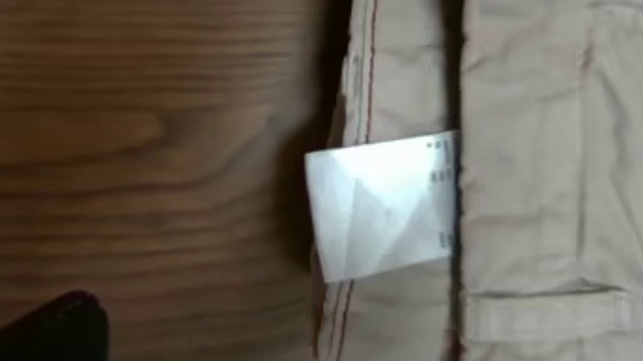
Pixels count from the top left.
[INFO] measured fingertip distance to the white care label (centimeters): 7.8
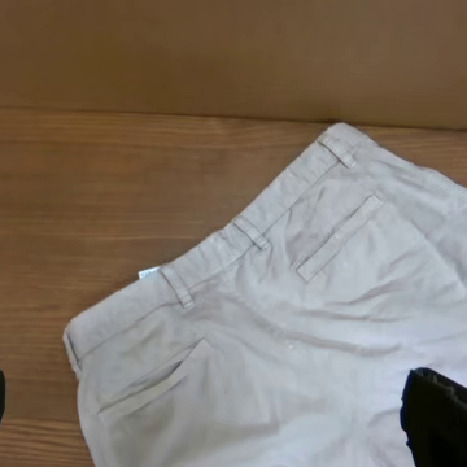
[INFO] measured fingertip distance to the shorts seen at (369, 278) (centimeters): 43.2
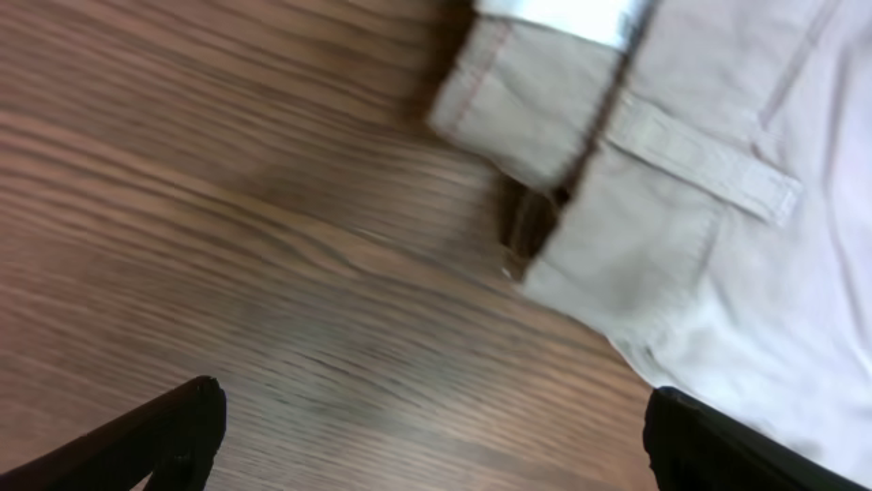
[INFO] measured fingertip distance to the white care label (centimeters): 12.7
